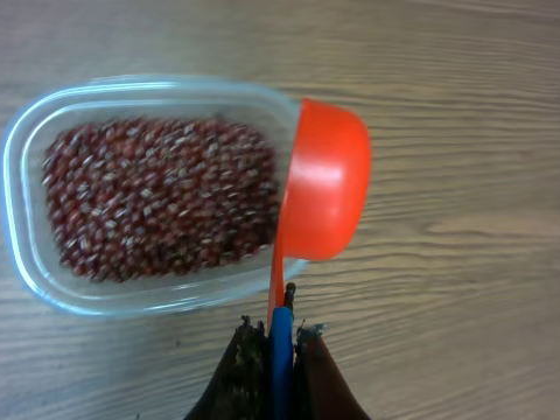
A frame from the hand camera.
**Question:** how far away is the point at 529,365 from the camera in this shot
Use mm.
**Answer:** 382 mm

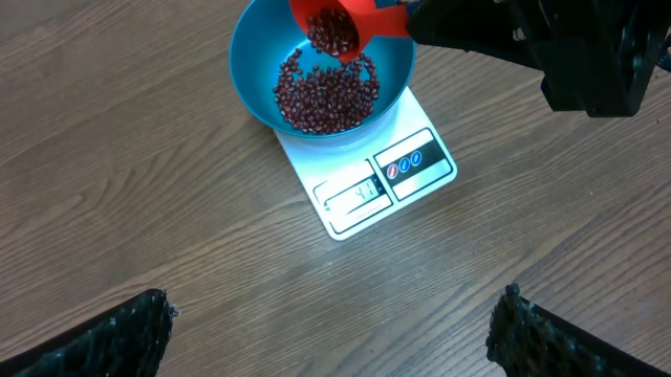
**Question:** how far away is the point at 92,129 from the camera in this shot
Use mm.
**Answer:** 421 mm

